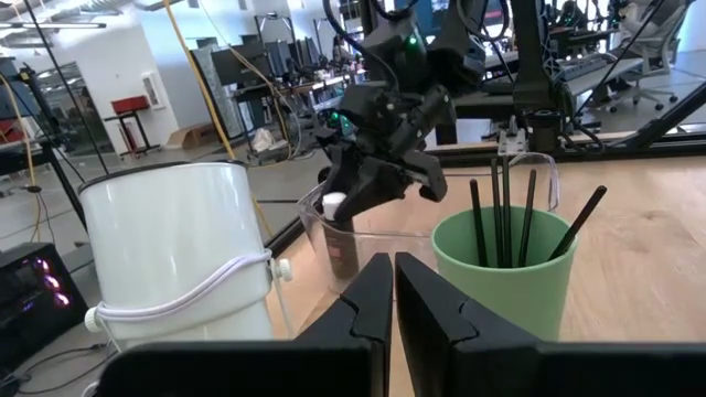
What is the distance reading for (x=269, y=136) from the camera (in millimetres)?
4658

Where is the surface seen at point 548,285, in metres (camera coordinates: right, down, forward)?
(0.104, 0.045, 0.192)

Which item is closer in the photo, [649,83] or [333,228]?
[333,228]

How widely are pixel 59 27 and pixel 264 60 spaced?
2.647 metres

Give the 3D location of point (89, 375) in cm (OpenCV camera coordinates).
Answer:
(-118.7, 77.4, 157.6)

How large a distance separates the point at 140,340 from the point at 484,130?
106.5 cm

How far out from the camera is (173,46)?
16.318 ft

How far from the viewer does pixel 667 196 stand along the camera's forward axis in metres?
0.468

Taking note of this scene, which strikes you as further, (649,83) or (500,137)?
(649,83)

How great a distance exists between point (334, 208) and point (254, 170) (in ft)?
13.980

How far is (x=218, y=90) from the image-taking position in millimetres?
4565

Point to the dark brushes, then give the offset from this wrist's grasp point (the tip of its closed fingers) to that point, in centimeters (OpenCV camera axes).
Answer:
(499, 221), offset (9.2, -0.6, 14.4)

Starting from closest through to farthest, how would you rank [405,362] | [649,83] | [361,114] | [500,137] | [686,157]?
[405,362], [361,114], [686,157], [500,137], [649,83]

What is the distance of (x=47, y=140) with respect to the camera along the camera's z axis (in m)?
2.077

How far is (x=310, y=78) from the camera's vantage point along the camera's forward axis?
15.383ft

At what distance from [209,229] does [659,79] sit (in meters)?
5.071

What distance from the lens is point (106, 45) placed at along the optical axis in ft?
15.420

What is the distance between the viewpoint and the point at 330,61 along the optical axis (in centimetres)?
481.6
